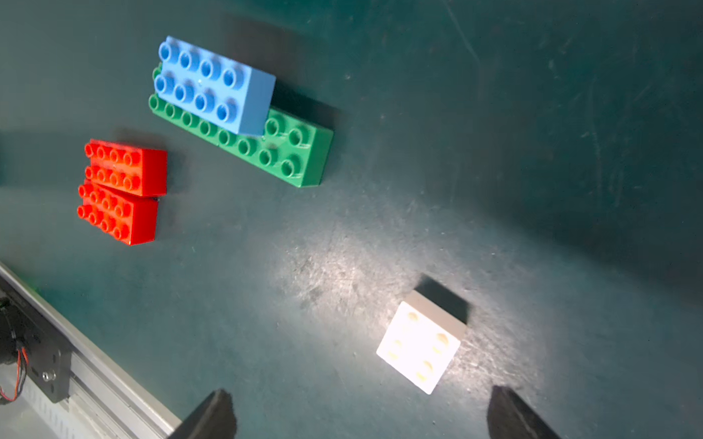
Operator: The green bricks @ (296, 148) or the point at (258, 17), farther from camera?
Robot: The point at (258, 17)
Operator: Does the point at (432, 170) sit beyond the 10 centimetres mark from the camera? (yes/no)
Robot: Yes
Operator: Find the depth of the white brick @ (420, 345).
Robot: About 16.5 centimetres
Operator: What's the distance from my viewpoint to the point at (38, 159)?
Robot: About 33.7 centimetres
